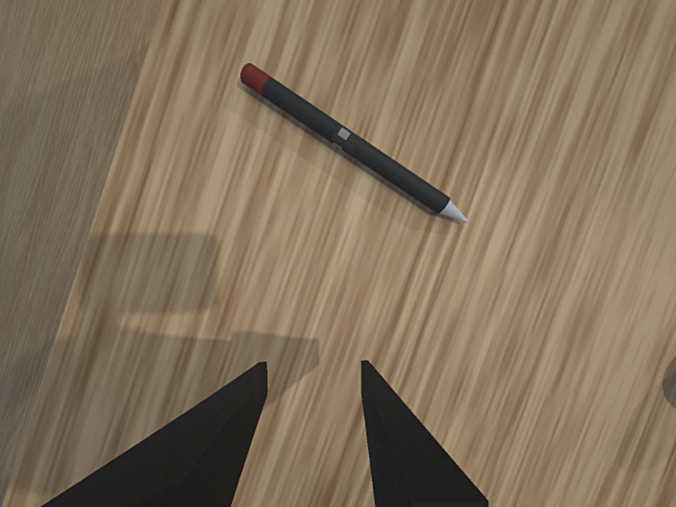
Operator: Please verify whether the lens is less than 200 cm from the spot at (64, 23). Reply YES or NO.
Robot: YES.
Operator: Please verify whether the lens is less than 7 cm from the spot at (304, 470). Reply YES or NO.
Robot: NO.
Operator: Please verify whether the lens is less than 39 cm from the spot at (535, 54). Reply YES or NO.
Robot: YES.
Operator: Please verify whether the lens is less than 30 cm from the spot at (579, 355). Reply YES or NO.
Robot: YES.
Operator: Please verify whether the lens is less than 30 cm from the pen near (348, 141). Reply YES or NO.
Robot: YES.
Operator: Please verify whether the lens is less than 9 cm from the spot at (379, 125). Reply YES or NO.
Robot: NO.
